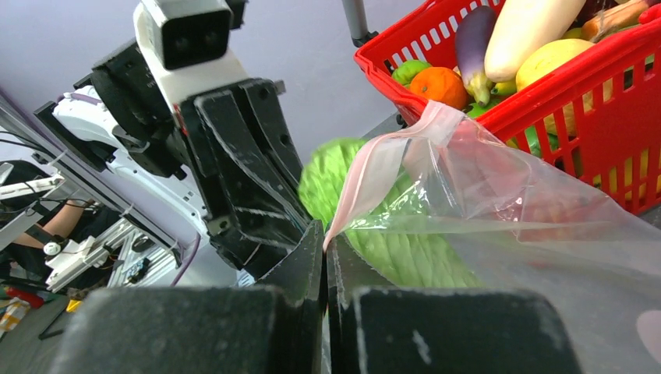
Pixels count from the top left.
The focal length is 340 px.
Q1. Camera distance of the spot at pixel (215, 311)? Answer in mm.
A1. 32 mm

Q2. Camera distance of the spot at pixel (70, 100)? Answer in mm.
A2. 426 mm

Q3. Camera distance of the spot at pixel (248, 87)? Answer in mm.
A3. 209 mm

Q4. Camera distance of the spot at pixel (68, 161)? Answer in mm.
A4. 700 mm

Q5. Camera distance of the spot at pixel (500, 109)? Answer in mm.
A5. 226 mm

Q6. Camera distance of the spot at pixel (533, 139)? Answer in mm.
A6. 274 mm

